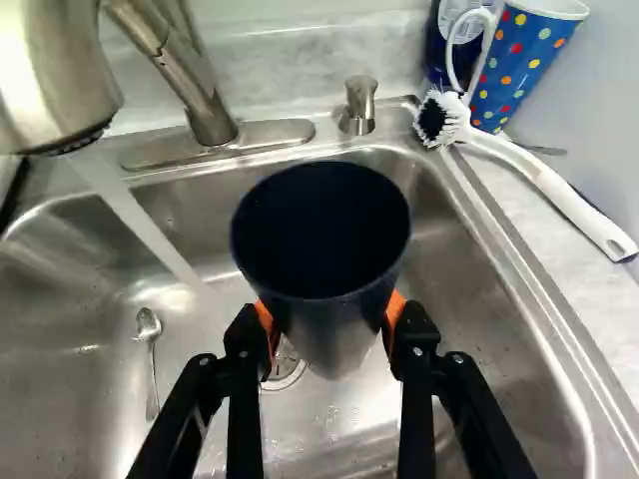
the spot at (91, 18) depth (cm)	9
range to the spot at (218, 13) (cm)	29
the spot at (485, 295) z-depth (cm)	26
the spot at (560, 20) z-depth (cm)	21
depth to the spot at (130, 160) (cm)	31
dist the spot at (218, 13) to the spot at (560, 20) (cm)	38
